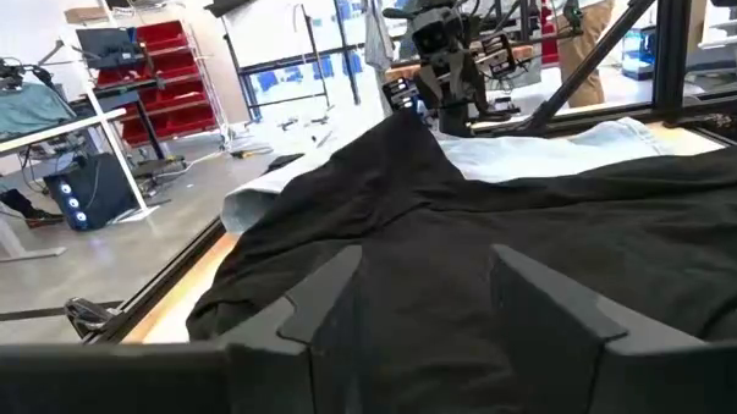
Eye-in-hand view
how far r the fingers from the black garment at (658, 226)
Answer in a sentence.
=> From the fingertips, the distance to the black garment at (658, 226) comes to 370 millimetres.
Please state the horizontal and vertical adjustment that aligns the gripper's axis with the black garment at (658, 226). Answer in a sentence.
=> Aligning the claw with the black garment at (658, 226) in the gripper's own frame takes 247 millimetres right and 101 millimetres down.
